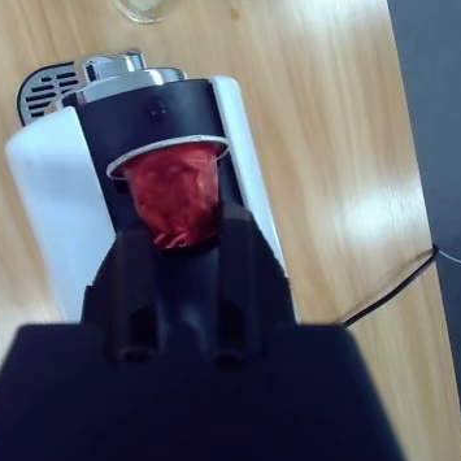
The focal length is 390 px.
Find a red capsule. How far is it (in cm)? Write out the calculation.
Location: (174, 192)
Endpoints: (170, 147), (193, 244)
Apparent span = sqrt((193 - 170)^2 + (244 - 147)^2) = 100 px
Real span: about 2.9 cm
Depth = focal length * real span / apparent span = 390 * 2.9 / 100 = 11.3 cm
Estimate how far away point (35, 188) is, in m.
0.140
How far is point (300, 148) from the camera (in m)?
0.392
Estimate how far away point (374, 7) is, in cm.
40.8
